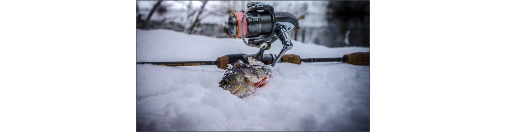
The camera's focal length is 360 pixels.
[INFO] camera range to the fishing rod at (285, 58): 26.6 inches.
